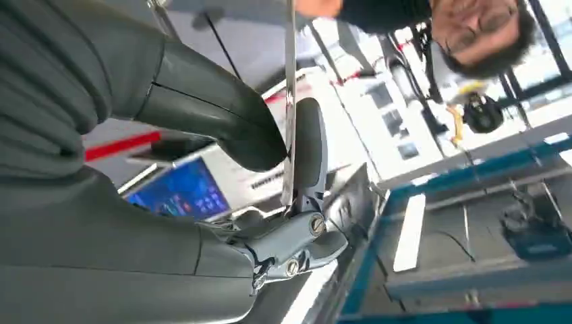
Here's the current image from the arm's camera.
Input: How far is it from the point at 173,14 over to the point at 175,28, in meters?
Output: 0.203 m
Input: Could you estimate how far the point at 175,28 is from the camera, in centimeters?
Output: 226.9 cm
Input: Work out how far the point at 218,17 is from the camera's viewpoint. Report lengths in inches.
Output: 94.1 in
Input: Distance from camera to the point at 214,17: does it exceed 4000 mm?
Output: no
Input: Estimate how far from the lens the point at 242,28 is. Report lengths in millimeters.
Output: 2751 mm
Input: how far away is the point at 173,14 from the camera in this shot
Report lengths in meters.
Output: 2.077 m
